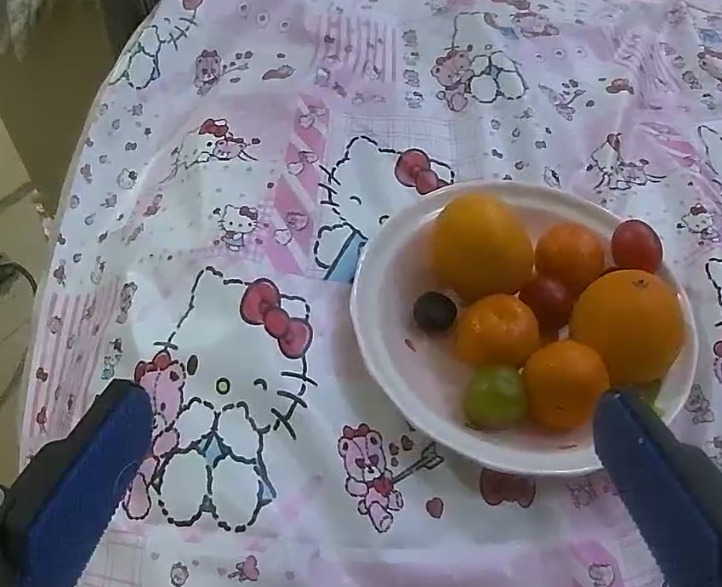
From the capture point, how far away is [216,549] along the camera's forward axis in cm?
19.9

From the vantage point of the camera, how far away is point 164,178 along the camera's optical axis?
353mm

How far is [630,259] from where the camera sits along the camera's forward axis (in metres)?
0.280

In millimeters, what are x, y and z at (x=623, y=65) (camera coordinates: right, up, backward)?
(260, 218, -433)

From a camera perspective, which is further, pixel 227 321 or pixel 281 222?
pixel 281 222

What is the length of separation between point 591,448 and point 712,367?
0.100 m

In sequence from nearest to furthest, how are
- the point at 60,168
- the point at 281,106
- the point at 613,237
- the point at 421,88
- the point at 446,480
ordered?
the point at 446,480
the point at 613,237
the point at 281,106
the point at 421,88
the point at 60,168

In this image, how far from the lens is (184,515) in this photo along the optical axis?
0.207 meters

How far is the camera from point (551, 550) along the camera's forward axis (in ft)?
0.692

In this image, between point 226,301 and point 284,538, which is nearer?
point 284,538

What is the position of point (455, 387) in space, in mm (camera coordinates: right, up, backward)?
(48, -49, -266)

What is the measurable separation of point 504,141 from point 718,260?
0.181 meters

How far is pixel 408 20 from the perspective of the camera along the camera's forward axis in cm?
48.5

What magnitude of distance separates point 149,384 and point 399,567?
0.478 ft

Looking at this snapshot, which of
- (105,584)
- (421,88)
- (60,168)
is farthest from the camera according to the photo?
(60,168)

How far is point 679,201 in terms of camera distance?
0.334 metres

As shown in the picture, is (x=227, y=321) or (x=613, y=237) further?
(x=613, y=237)

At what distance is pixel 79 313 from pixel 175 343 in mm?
108

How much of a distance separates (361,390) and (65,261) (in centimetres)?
23.0

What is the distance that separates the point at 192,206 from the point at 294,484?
0.183 m

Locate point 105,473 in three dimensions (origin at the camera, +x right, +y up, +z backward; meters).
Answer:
(-0.047, -0.035, -0.086)

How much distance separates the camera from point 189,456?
221 millimetres

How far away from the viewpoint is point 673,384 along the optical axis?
0.785ft
